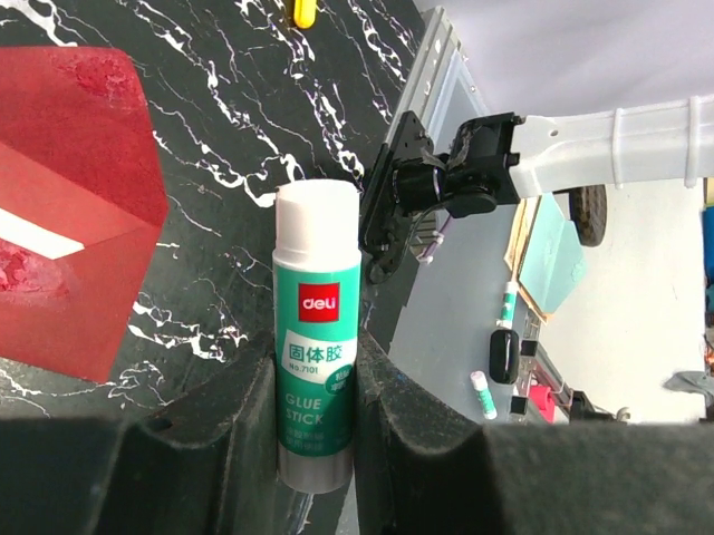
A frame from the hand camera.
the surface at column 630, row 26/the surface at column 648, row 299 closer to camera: the surface at column 630, row 26
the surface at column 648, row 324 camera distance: 89.9 inches
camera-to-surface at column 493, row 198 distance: 19.2 inches
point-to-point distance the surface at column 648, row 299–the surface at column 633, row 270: 6.5 inches
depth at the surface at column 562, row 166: 17.4 inches
